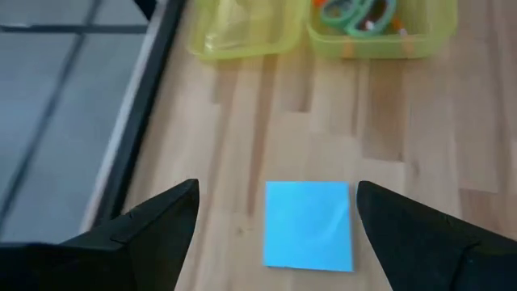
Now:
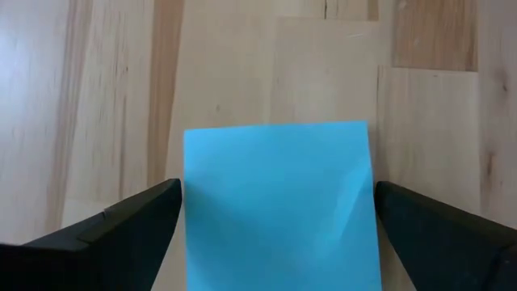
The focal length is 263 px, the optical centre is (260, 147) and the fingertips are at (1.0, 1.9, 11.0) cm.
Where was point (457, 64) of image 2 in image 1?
[394, 158]
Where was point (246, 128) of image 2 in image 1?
[294, 183]
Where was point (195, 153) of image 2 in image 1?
[271, 193]
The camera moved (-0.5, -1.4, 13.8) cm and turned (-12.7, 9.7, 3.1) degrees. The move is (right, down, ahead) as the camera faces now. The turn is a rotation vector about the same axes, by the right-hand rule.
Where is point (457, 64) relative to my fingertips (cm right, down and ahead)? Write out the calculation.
Same point in image 1: (394, 158)
Lens distortion: small
Corrected for the turn = (394, 158) rotated by (12.7, -9.7, -3.1) degrees = (342, 95)
Parallax in x = 342 - 457 = -115 px
Pixels from centre = 342 - 260 = 82 px
Depth = (focal length · move right - pixels from centre · move ahead) / parallax = (263 · (-0.5) - 82 · 13.8) / (-115) = (-131.5 - 1131.6) / (-115) = -1263.1 / (-115) = 11.0 cm
Right of the camera ≈ 8.4 cm
Down from the camera ≈ -3.5 cm
From the fingertips = (right, down, depth) - fingertips = (8.4, -3.5, 11.0) - (1.0, 1.9, 11.0) = (7.4, -5.4, 0.0) cm
Would the fingertips close on that exact spot? no
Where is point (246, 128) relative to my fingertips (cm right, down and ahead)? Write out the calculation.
Same point in image 1: (294, 183)
Lens distortion: small
Corrected for the turn = (294, 183) rotated by (12.7, -9.7, -3.1) degrees = (249, 124)
Parallax in y = 124 - 128 = -4 px, too small to triangulate
Depth by eye ≈ 10.2 cm
Right of the camera = (x - centre x) · depth / focal length = (246 - 260) · 10.2 / 263 = -0.5 cm
Down from the camera = (y - centre y) · depth / focal length = (128 - 147) · 10.2 / 263 = -0.7 cm
From the fingertips = (right, down, depth) - fingertips = (-0.5, -0.7, 10.2) - (1.0, 1.9, 11.0) = (-1.5, -2.6, -0.8) cm
Would the fingertips close on that exact spot? no
